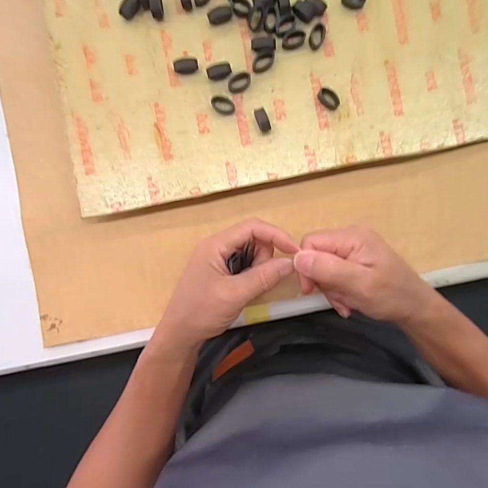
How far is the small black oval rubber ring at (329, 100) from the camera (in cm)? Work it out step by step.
Edges: (319, 90), (337, 108)
Physical size ~ 2.4 cm
Size in the image = sqrt((337 - 319)**2 + (108 - 90)**2) = 25 px
Focal length ~ 350 px
Depth = focal length * physical size / size in the image = 350 * 2.4 / 25 = 33.6 cm
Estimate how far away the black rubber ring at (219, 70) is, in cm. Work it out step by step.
Edges: (207, 75), (231, 68)
Physical size ~ 2.3 cm
Size in the image = sqrt((231 - 207)**2 + (75 - 68)**2) = 25 px
Depth = focal length * physical size / size in the image = 350 * 2.3 / 25 = 32.2 cm
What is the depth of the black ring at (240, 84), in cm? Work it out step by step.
Edges: (227, 83), (250, 83)
Physical size ~ 2.1 cm
Size in the image = 250 - 227 = 23 px
Depth = focal length * physical size / size in the image = 350 * 2.1 / 23 = 32.0 cm
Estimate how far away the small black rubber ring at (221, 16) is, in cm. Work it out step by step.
Edges: (207, 15), (232, 15)
Physical size ~ 2.3 cm
Size in the image = 232 - 207 = 25 px
Depth = focal length * physical size / size in the image = 350 * 2.3 / 25 = 32.2 cm
